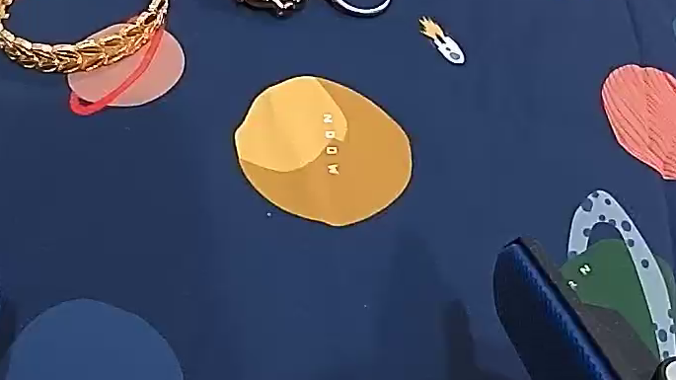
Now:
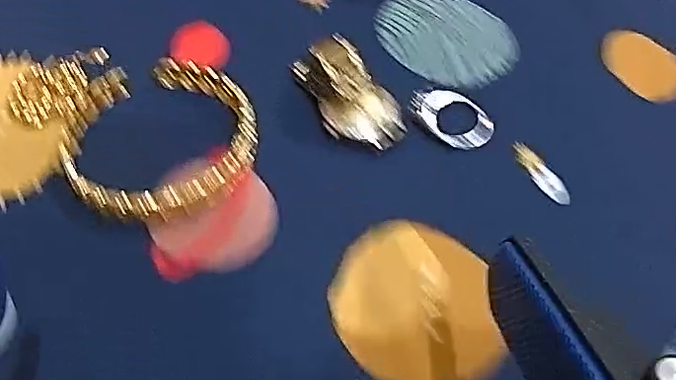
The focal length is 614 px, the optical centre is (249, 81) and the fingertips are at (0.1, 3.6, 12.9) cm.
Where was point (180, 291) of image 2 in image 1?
[92, 124]
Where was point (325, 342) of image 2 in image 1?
[228, 173]
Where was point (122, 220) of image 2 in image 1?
[43, 69]
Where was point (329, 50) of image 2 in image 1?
out of view
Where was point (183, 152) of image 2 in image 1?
[104, 18]
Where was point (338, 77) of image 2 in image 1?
out of view
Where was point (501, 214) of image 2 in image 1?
[400, 72]
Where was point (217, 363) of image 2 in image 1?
[122, 187]
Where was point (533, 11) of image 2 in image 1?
out of view
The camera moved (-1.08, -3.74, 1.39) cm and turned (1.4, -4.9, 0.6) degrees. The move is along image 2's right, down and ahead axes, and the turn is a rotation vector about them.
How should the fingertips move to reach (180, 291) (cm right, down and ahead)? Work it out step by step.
Match in image 1: (92, 124)
Lens distortion: small
Corrected for the turn = (92, 124) rotated by (-1.4, 4.9, -0.6) degrees = (147, 140)
Parallax in y = 140 − 291 = -151 px
Pixels from centre = 140 − 81 = 59 px
Depth = (focal length × move down − pixels from centre × move ahead) ÷ parallax = (614 × (-3.74) − 59 × 1.39) ÷ (-151) = (-2296.36 − 82.01) ÷ (-151) = -2378.37 ÷ (-151) = 15.8 cm
Right of the camera ≈ -1.9 cm
Down from the camera ≈ 5.7 cm
From the fingertips = (right, down, depth) − fingertips = (-1.9, 5.7, 15.8) − (0.1, 3.6, 12.9) = (-2.0, 2.1, 2.9) cm
Between the fingers? no
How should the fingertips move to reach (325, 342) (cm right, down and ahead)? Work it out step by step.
Match in image 1: (228, 173)
Lens distortion: too large to triangulate
Estimated depth ≈ 14.0 cm
Right of the camera ≈ 1.9 cm
Down from the camera ≈ 6.4 cm
From the fingertips = (right, down, depth) − fingertips = (1.9, 6.4, 14.0) − (0.1, 3.6, 12.9) = (1.8, 2.8, 1.1) cm
Between the fingers? no
